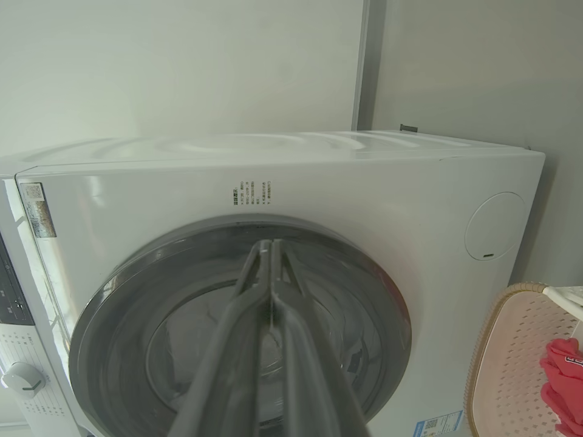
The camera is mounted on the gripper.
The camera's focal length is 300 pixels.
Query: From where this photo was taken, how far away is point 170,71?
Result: about 0.859 m
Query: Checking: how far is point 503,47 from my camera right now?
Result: about 0.543 m
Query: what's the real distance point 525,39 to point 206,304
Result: about 0.658 m
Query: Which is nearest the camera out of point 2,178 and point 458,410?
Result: point 2,178
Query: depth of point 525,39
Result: about 0.499 m
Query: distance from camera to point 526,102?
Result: about 0.502 m
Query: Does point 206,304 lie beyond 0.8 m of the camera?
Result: no
